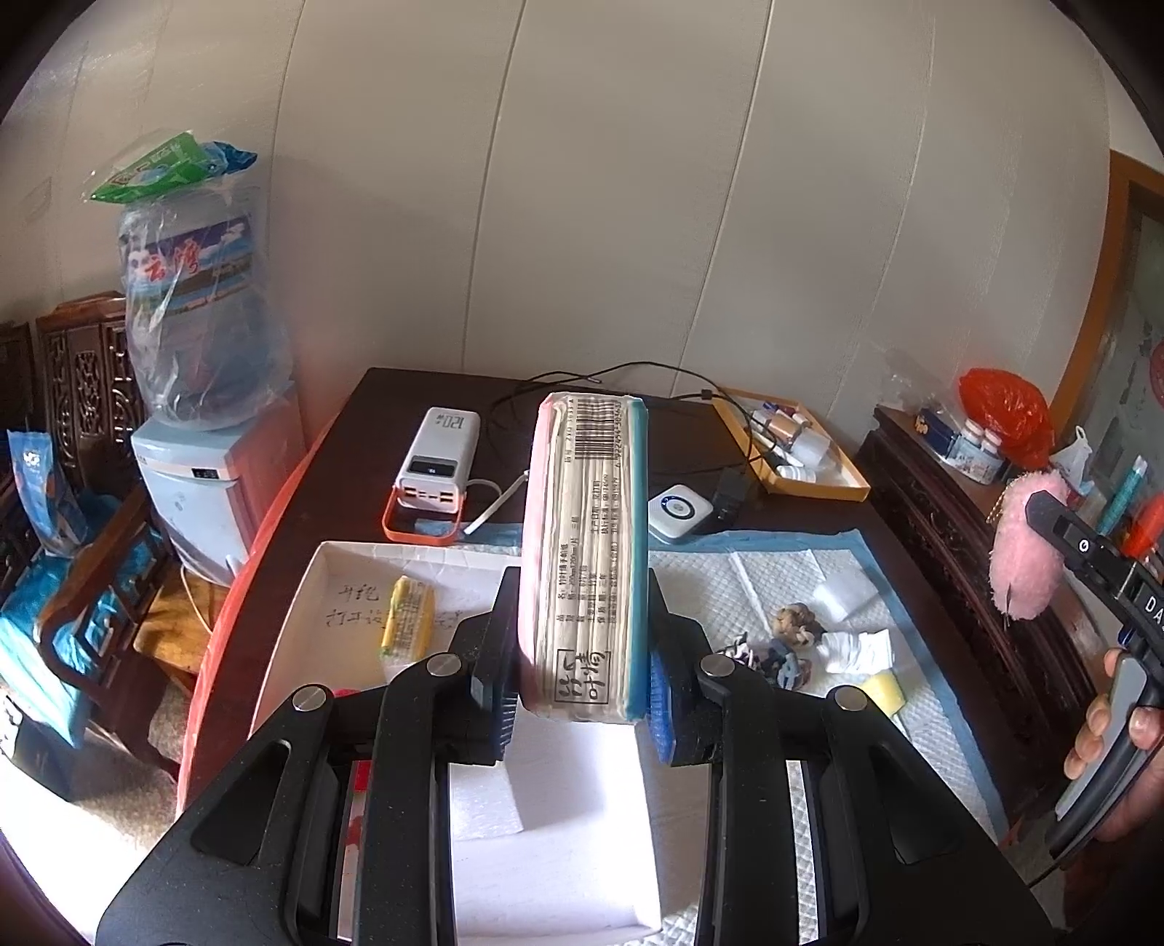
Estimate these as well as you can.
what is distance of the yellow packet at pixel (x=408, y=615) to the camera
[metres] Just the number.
0.292
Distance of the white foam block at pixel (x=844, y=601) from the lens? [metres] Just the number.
0.423
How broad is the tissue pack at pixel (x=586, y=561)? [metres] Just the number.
0.026
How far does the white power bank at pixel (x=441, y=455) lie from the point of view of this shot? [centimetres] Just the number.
47.1
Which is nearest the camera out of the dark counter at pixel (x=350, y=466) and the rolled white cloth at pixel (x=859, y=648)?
rolled white cloth
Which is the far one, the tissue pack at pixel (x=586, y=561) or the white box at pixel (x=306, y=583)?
white box
